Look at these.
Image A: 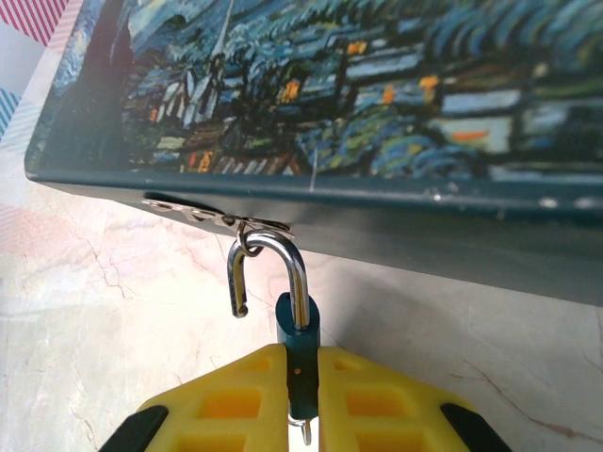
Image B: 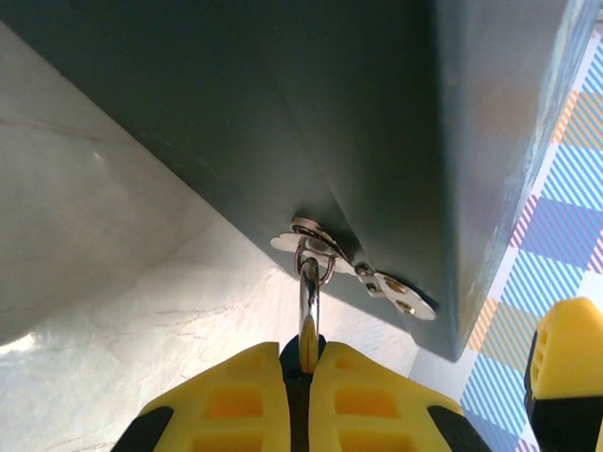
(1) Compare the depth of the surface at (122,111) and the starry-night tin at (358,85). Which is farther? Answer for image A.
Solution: surface at (122,111)
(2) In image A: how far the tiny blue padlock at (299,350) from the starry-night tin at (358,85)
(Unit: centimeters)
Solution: 6.5
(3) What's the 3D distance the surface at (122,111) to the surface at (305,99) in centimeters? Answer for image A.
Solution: 5.2
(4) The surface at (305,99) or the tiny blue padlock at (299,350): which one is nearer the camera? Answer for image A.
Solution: surface at (305,99)
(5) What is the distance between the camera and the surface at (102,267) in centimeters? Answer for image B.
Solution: 9.0
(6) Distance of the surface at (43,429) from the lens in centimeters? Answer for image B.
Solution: 9.1
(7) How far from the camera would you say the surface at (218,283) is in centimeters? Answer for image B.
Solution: 12.8
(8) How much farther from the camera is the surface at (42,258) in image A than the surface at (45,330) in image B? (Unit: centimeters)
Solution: 21.0
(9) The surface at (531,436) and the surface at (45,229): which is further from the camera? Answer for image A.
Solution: surface at (45,229)
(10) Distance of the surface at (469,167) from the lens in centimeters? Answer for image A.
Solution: 3.3
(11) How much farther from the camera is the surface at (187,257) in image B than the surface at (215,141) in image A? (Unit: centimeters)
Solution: 5.6
